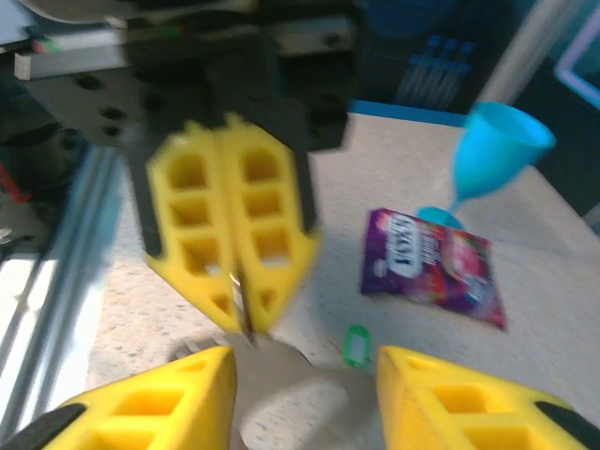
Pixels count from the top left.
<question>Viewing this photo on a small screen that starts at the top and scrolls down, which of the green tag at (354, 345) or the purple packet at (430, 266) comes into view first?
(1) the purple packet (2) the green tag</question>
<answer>1</answer>
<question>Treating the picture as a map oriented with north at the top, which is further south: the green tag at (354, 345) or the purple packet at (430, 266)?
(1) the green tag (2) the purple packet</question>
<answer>1</answer>
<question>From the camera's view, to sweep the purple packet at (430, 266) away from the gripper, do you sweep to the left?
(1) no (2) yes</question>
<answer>1</answer>
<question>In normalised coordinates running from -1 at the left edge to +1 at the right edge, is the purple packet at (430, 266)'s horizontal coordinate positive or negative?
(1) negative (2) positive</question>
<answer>2</answer>
